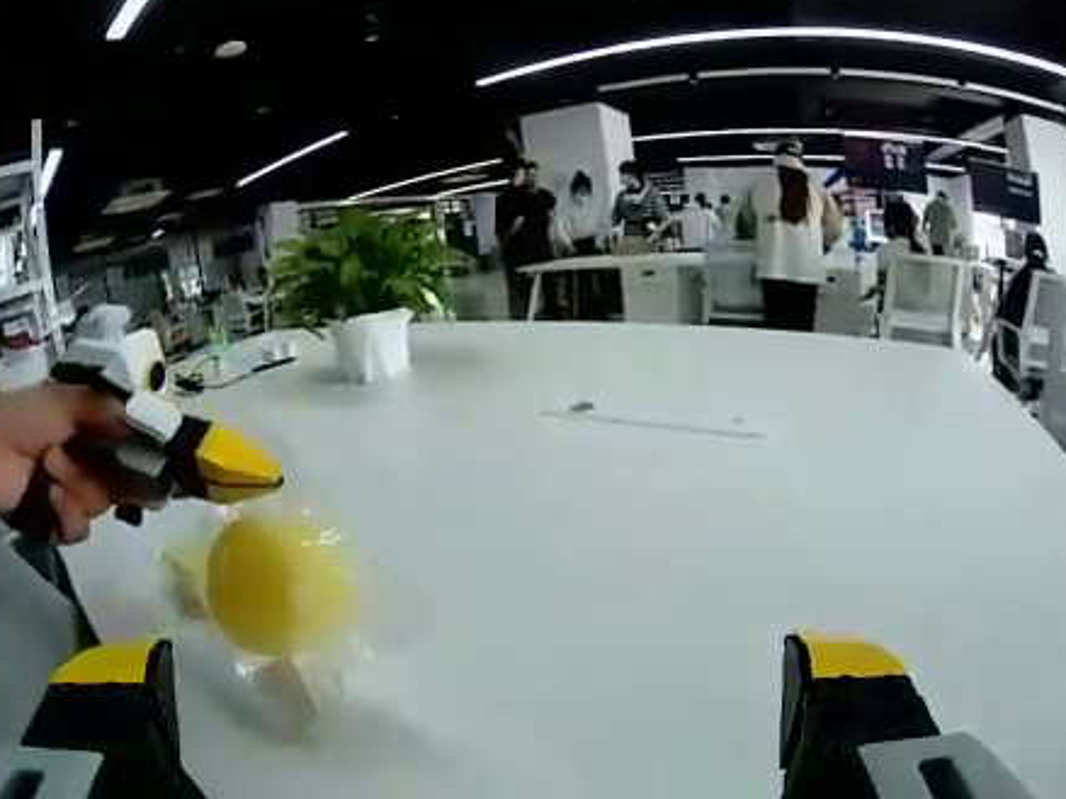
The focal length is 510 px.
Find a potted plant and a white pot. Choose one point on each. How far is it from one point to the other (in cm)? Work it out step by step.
Potted plant: at (355, 278), depth ≈ 82.7 cm
White pot: at (370, 343), depth ≈ 91.2 cm
Gap across the image ≈ 10.2 cm
Depth gap = 91.2 − 82.7 = 8.5 cm
Distance = √(gap across the image² + depth gap²) = √(10.2² + 8.5²) = 13.3 cm
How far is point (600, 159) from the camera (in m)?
5.108
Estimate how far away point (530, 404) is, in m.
0.709
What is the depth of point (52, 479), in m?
0.226
